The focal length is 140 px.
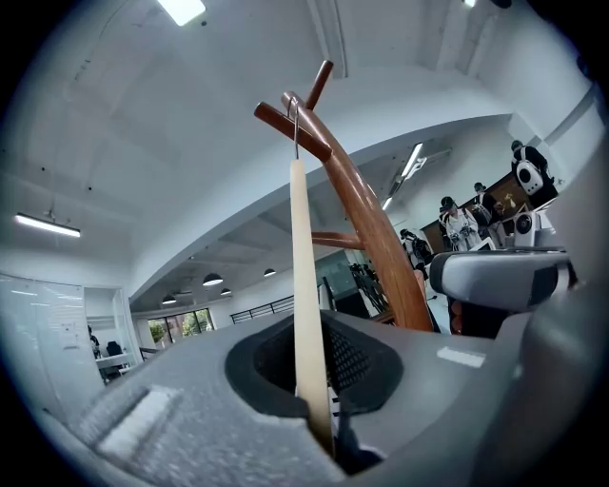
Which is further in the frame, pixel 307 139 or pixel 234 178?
pixel 234 178

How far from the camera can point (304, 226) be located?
10.1 centimetres

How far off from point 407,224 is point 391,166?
10.435 feet

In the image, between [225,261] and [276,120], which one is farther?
[225,261]

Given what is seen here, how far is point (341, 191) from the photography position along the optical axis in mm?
134

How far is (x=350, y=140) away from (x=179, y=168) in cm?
227.3

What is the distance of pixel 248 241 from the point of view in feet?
15.746

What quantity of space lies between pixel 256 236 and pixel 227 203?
368.6 cm

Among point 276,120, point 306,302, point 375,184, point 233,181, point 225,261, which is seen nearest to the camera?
point 306,302

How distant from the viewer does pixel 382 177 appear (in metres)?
3.849

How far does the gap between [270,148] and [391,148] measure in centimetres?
111.5

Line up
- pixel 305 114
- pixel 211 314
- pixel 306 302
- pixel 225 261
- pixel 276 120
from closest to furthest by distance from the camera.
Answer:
pixel 306 302 < pixel 276 120 < pixel 305 114 < pixel 225 261 < pixel 211 314

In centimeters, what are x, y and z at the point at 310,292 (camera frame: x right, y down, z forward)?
(0.3, 3.1, 8.1)

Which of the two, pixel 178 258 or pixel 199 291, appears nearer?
pixel 178 258

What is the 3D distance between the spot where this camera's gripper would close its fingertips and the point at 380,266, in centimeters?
6.3

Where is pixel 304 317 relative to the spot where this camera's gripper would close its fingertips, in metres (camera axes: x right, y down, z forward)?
(-0.009, -0.011, -0.038)

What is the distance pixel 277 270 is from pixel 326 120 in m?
5.927

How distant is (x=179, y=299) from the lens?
424.5 cm

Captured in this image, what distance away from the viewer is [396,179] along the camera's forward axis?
3340mm

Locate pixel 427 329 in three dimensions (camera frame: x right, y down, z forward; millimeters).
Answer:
(108, 80, 92)

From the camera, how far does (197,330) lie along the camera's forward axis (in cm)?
480.8

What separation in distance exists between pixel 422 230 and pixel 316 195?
16.556 feet

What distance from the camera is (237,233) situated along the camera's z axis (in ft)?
13.556

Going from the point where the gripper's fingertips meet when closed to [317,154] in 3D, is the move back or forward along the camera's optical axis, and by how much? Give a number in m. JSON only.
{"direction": "forward", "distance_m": 0.024}

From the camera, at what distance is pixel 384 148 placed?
1.011 meters

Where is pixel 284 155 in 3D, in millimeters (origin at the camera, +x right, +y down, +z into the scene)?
(-184, -756, 1161)

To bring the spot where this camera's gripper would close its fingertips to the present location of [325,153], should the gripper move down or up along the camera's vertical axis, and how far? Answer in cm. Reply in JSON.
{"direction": "up", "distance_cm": 14.3}
